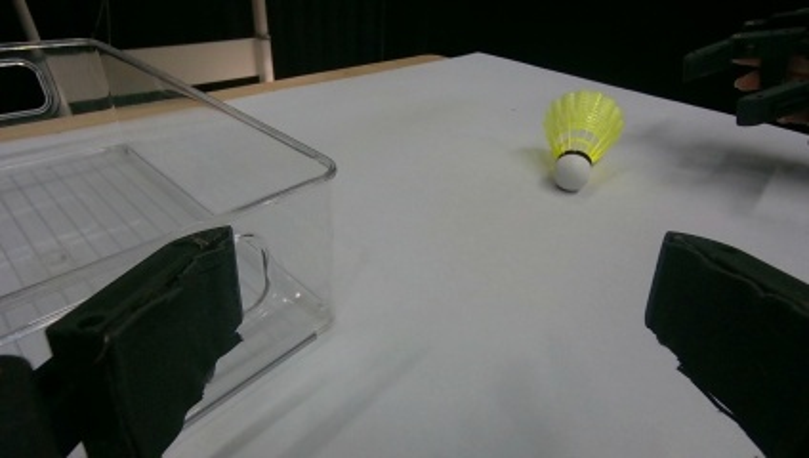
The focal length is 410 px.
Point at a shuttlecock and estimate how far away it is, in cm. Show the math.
Pixel: (582, 123)
Edges: (546, 113), (601, 154)
Span in the image = sqrt((601 - 546)**2 + (154 - 113)**2) = 69 px
Real span ~ 5.6 cm
Distance = focal length * real span / span in the image = 410 * 5.6 / 69 = 33.3 cm
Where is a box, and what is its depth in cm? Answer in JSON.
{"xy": [138, 165], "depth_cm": 29.7}
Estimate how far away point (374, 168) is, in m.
0.320
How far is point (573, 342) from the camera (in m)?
0.191
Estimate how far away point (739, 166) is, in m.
0.378
